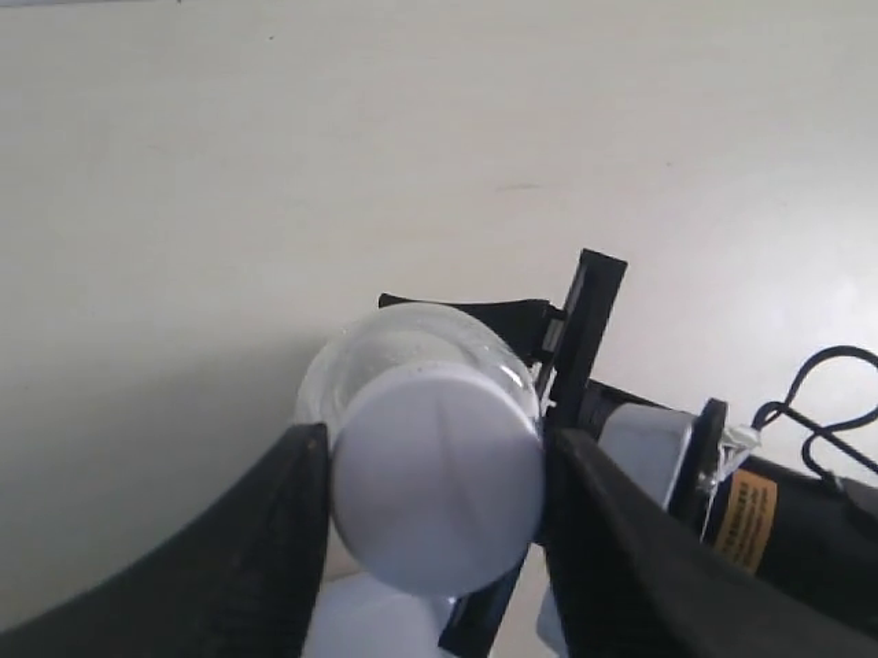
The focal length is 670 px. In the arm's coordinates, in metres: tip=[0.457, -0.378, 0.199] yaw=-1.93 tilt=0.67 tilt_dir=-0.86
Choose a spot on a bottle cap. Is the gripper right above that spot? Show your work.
Bottle cap: pixel (436, 480)
Going straight down, the gripper lands at: (273, 460)
Offset right in the image ≈ -0.009 m (measured parallel to the ground, though from here the point appears right of the landing spot)
Offset up in the image ≈ 0.001 m
Image right, in the arm's axes = (cos(yaw), sin(yaw)) = (cos(-1.93), sin(-1.93)) = (-0.352, -0.936)
Image up, in the arm's axes = (-sin(yaw), cos(yaw)) = (0.936, -0.352)
Move = offset right · image right + offset up · image up = -0.009 · (-0.352, -0.936) + 0.001 · (0.936, -0.352) = (0.004, 0.008) m
New position = tip + move = (0.457, -0.378) + (0.004, 0.008) = (0.461, -0.370) m
Distance to move = √(0.004² + 0.008²) = 0.009 m
Lined up (within 0.02 m)? 0.009 < 0.02, so yes
